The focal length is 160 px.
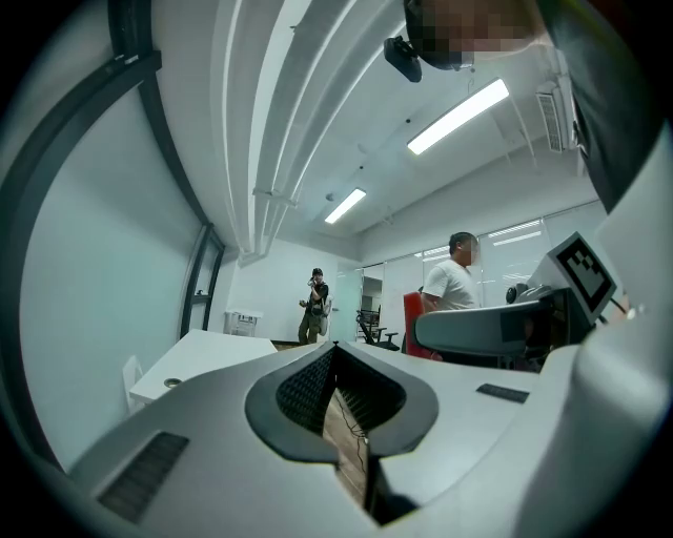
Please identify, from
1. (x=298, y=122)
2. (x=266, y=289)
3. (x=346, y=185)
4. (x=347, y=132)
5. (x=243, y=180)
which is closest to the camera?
(x=243, y=180)

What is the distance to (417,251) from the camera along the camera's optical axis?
3.13m

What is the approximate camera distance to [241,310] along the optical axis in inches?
100.84

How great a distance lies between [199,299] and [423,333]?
2.43 meters

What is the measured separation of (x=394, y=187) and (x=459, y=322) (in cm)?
337.9

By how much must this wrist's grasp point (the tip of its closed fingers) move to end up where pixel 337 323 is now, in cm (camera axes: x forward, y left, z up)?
(406.1, -6.7, -146.4)

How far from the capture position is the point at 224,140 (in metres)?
0.68

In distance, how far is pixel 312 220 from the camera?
4.28 meters

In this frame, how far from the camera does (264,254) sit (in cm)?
352.4

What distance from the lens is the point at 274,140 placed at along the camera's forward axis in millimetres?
779

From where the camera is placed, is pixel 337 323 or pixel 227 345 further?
pixel 337 323

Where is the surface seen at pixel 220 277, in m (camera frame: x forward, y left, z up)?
(2.251, 1.838, -0.172)

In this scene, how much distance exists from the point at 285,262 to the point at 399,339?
123.90 inches

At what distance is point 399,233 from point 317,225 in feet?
7.21

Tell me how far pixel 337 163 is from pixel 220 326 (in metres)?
3.29

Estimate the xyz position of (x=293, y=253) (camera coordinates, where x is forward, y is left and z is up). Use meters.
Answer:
(3.937, 1.018, 0.343)

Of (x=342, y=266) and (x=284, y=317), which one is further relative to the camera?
(x=342, y=266)

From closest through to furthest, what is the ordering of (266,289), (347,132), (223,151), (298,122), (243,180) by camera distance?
(223,151) < (243,180) < (298,122) < (347,132) < (266,289)

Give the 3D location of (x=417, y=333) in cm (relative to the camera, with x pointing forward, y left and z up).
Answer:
(9.4, -5.5, -4.4)

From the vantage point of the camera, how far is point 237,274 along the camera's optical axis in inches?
116.29

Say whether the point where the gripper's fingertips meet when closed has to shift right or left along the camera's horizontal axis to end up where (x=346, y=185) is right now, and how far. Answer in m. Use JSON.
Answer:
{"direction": "right", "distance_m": 0.233}

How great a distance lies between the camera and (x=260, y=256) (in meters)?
3.54

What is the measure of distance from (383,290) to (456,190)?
2.73 metres

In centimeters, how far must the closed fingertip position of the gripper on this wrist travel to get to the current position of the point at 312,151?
110.5

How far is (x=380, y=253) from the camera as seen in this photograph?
4143 mm

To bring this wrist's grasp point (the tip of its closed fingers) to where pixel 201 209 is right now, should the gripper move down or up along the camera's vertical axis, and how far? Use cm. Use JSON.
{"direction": "up", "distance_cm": 60.8}
